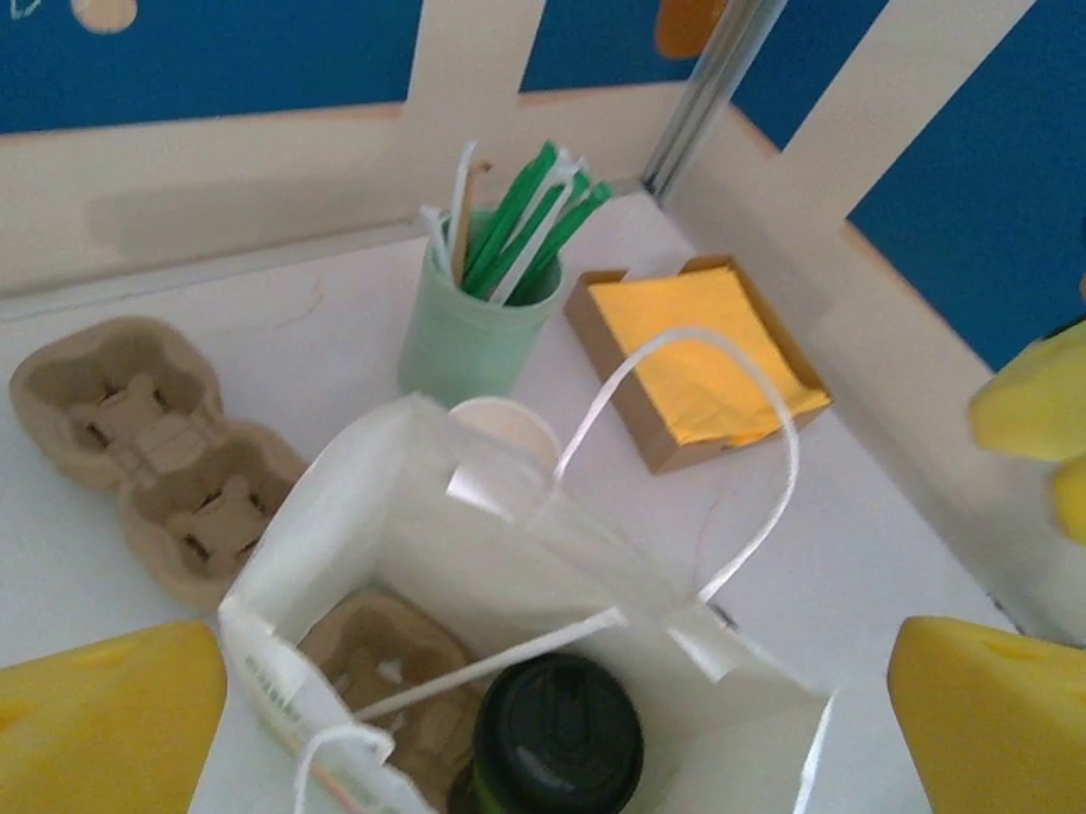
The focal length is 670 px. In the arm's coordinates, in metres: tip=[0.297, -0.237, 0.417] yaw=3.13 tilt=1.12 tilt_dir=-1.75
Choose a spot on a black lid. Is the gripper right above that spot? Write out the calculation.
Black lid: at (560, 747)
Spot straight below the gripper: (406, 789)
Error right in the picture ~ 0.088 m
Error up in the picture ~ 0.035 m
Picture right, in the arm's axes = (cos(yaw), sin(yaw)) = (cos(3.13), sin(3.13)) = (-1.000, 0.012)
Picture up, in the arm's axes = (-sin(yaw), cos(yaw)) = (-0.012, -1.000)
Move = error right * picture right + error up * picture up = 0.088 * (-1.000, 0.012) + 0.035 * (-0.012, -1.000) = (-0.088, -0.034) m
Target = tip + move = (0.297, -0.237) + (-0.088, -0.034) = (0.209, -0.271) m
Length of the move = sqrt((-0.088)**2 + (-0.034)**2) = 0.094 m
Lined up (within 0.02 m)? 0.094 >= 0.02, so no
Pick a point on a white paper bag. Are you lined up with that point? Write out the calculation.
White paper bag: at (416, 507)
Spot straight below the gripper: (406, 789)
Error right in the picture ~ 0.000 m
Error up in the picture ~ 0.141 m
Picture right, in the arm's axes = (cos(yaw), sin(yaw)) = (cos(3.13), sin(3.13)) = (-1.000, 0.012)
Picture up, in the arm's axes = (-sin(yaw), cos(yaw)) = (-0.012, -1.000)
Move = error right * picture right + error up * picture up = 0.000 * (-1.000, 0.012) + 0.141 * (-0.012, -1.000) = (-0.002, -0.141) m
Target = tip + move = (0.297, -0.237) + (-0.002, -0.141) = (0.295, -0.378) m
Length of the move = sqrt((-0.002)**2 + (-0.141)**2) = 0.141 m
Lined up (within 0.02 m)? 0.141 >= 0.02, so no
